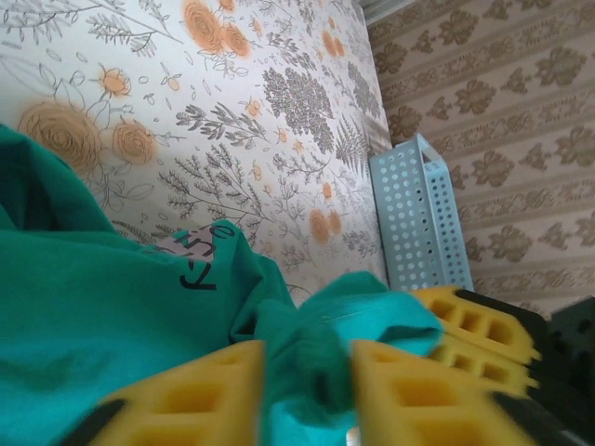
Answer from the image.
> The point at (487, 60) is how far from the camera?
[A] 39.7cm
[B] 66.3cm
[B] 66.3cm
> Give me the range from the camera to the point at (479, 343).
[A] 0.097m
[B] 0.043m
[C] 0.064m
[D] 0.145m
[D] 0.145m
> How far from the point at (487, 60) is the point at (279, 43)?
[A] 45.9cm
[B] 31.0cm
[A] 45.9cm
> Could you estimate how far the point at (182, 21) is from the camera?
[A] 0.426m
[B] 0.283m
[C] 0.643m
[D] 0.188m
[B] 0.283m
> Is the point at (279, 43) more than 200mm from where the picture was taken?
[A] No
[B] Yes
[B] Yes
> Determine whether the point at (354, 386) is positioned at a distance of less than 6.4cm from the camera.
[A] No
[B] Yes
[A] No
